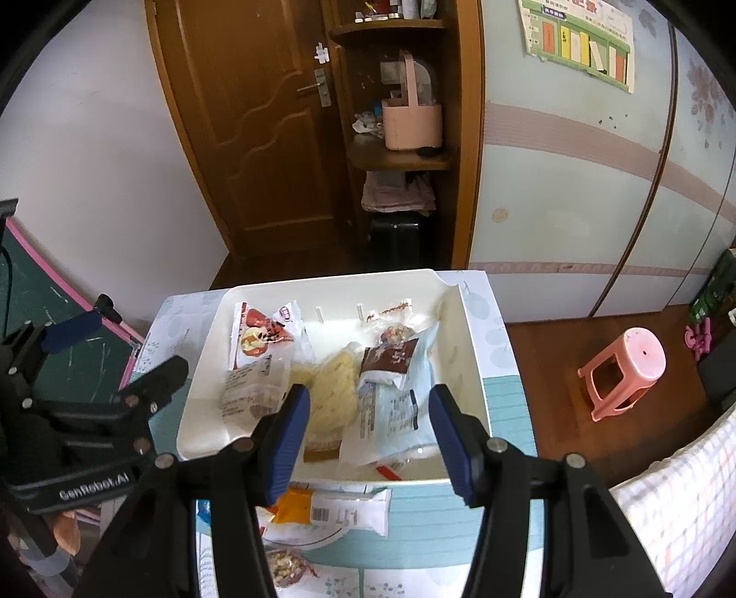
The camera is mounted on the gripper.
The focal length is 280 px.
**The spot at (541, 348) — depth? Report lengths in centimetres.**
Approximately 107cm

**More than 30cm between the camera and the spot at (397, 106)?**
Yes

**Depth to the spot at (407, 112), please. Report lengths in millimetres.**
Approximately 648mm

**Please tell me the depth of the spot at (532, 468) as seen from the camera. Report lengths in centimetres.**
Approximately 7cm

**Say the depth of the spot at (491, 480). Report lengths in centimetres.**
Approximately 7cm

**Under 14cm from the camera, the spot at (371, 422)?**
No

